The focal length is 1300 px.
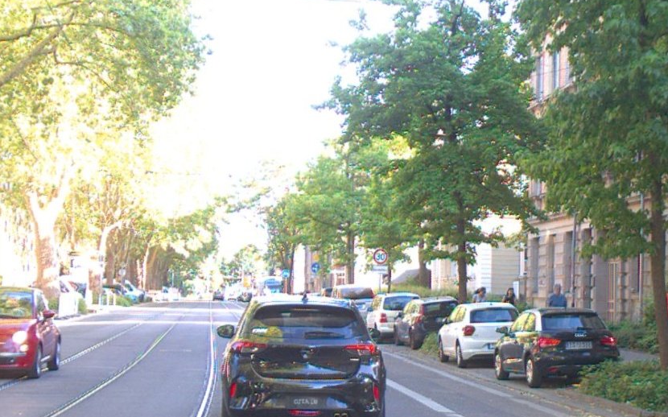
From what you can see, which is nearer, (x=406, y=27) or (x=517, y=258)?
(x=406, y=27)

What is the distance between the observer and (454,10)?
3567 cm

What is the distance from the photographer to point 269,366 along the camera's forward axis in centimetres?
1256

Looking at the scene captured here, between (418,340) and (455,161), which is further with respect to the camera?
(418,340)

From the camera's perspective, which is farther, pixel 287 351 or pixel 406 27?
pixel 406 27

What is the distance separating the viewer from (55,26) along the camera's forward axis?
41.5 metres

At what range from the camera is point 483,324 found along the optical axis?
2979cm

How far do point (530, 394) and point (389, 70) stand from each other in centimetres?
1396

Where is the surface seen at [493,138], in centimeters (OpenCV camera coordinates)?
(414, -171, 3370)

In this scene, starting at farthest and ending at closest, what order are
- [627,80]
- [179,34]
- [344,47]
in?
[179,34]
[344,47]
[627,80]

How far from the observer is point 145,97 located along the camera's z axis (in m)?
43.8

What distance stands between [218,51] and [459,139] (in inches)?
515

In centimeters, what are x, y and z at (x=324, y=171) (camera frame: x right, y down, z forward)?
(-55, -213, 7997)

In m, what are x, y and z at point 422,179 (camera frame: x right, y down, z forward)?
(2.31, -0.72, 33.96)

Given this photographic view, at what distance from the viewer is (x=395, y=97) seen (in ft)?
119

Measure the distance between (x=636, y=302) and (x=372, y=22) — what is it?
38.7 feet

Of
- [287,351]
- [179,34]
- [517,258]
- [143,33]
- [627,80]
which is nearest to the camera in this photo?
[287,351]

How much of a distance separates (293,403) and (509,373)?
14.3 m

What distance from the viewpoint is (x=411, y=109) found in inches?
1426

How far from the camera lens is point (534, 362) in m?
23.8

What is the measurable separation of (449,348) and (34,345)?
41.2 ft

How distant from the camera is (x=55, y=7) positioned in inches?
1584

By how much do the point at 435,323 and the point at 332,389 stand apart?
26564 millimetres
